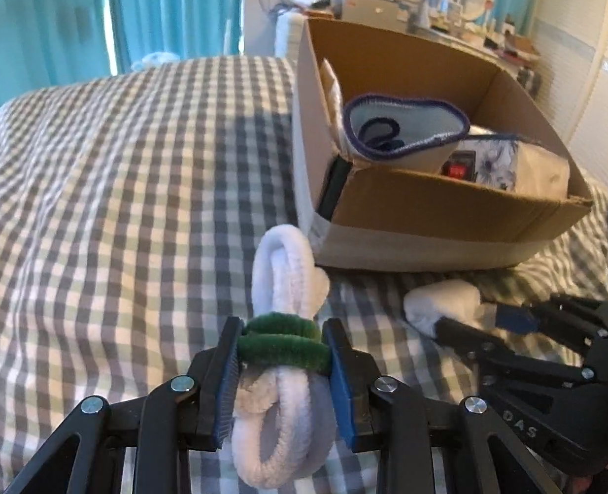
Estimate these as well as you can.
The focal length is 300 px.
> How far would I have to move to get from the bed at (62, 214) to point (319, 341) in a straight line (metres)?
0.213 m
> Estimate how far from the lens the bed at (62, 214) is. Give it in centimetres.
18.0 cm
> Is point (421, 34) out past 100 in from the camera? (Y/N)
N
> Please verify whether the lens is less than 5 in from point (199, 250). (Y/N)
N
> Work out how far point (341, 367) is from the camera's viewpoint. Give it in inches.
3.4 in
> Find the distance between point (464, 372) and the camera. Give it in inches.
6.8 in
